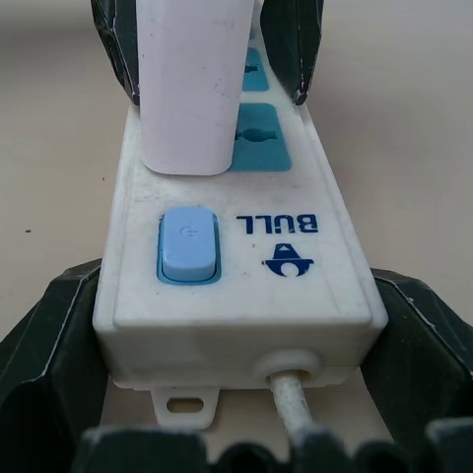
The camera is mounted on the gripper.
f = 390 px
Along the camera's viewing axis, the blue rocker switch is 8cm out.
